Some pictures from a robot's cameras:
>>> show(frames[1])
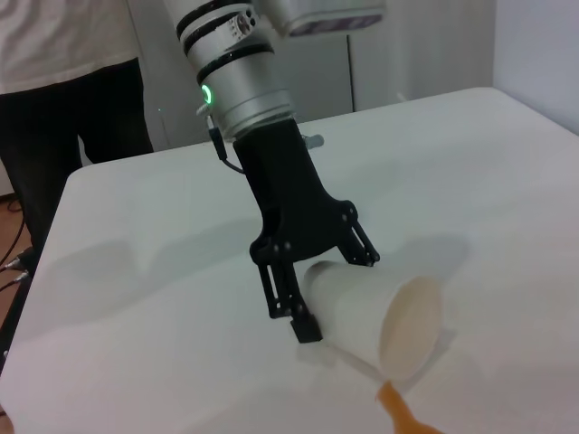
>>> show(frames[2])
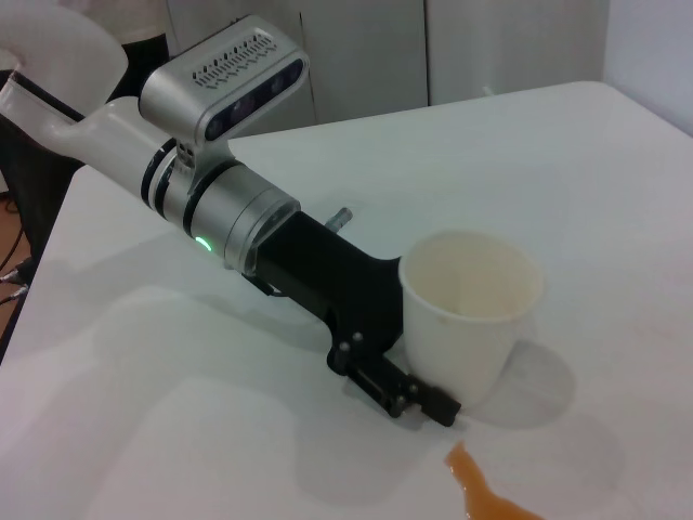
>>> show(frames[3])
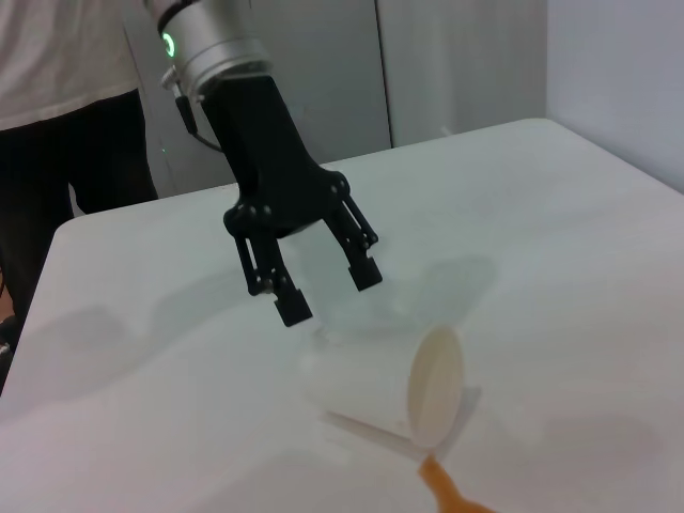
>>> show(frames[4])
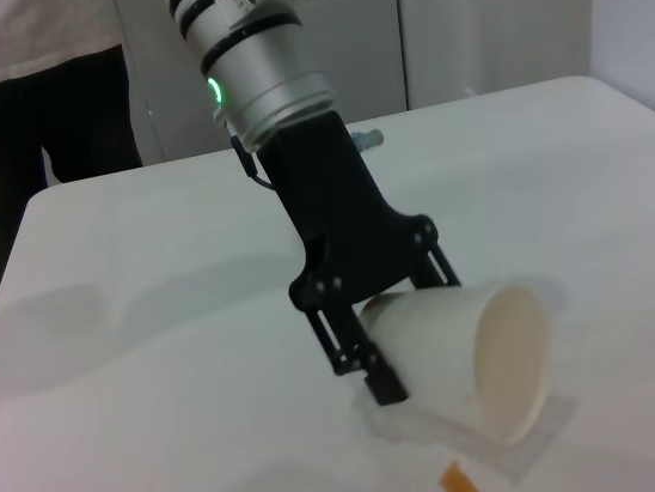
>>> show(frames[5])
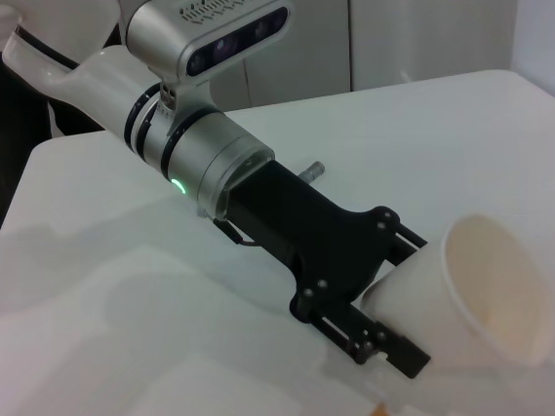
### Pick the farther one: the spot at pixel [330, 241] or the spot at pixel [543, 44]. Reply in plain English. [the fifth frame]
The spot at pixel [543, 44].

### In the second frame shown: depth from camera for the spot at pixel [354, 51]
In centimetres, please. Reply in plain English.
Looks like 142.8 cm.

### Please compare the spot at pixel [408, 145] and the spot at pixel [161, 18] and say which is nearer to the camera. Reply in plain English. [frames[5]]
The spot at pixel [161, 18] sits closer.

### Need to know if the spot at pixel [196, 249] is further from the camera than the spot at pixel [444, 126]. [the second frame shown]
No

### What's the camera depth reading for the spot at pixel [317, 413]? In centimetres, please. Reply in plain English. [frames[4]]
41.4 cm or so.

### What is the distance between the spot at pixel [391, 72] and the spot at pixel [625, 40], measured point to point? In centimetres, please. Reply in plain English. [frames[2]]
I'd say 78.2 cm.

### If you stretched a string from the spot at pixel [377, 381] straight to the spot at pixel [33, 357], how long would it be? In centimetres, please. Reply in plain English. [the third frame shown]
It's about 27.6 cm.

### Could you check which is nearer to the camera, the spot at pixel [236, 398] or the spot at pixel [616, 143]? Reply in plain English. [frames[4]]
The spot at pixel [236, 398] sits closer.

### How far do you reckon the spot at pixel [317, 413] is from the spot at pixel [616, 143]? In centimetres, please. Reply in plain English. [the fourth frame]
~41.0 cm

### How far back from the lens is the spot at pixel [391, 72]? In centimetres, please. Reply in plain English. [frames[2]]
I'd estimate 146.1 cm.

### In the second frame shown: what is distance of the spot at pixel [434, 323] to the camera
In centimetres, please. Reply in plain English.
The camera is 34.2 cm from the spot at pixel [434, 323].

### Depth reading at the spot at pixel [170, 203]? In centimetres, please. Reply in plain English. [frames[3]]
About 73.5 cm.

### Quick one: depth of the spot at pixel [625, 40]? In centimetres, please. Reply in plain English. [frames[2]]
I'd say 73.1 cm.

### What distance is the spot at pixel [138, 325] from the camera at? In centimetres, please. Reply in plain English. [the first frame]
The spot at pixel [138, 325] sits about 45.0 cm away.

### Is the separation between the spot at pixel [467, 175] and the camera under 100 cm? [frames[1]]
Yes

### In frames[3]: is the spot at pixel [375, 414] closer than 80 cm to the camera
Yes

